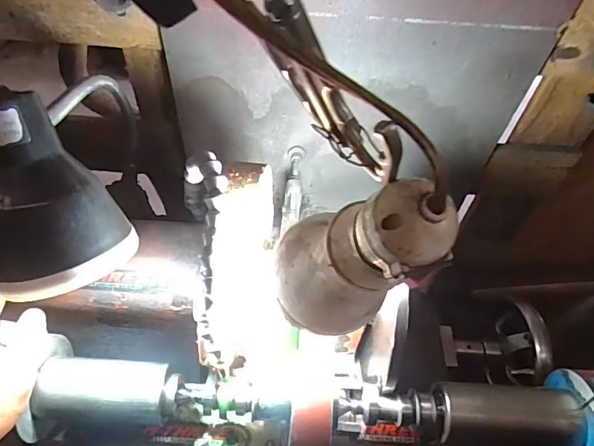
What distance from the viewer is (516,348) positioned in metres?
0.482

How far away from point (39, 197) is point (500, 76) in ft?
1.646

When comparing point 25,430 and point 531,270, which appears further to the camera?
point 531,270

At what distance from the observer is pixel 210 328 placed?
0.964 ft

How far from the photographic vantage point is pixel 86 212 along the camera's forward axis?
252 millimetres

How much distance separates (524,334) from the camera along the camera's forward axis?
19.17 inches

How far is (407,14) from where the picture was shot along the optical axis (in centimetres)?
47.0

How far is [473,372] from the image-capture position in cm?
58.1

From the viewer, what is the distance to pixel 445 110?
55.8 centimetres

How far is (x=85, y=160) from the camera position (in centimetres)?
63.4

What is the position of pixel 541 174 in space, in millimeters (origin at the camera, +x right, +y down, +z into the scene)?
(367, -73, 649)

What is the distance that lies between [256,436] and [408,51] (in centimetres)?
43.8

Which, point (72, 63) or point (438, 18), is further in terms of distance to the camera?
point (72, 63)

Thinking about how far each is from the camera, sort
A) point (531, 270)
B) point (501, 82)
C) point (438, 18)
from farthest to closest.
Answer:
point (531, 270) > point (501, 82) > point (438, 18)

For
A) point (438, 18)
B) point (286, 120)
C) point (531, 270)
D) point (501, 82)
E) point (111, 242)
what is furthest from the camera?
point (531, 270)

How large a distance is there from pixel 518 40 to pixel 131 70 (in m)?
0.479

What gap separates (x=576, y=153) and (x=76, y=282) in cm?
68.1

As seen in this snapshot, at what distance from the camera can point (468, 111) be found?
555 millimetres

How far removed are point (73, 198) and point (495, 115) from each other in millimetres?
508

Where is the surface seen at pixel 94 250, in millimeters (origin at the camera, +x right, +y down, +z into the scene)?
(-118, 16, 252)

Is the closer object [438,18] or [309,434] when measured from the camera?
[309,434]

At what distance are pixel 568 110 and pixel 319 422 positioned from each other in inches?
21.11

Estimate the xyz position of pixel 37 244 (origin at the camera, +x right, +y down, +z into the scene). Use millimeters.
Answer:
(-148, 12, 246)
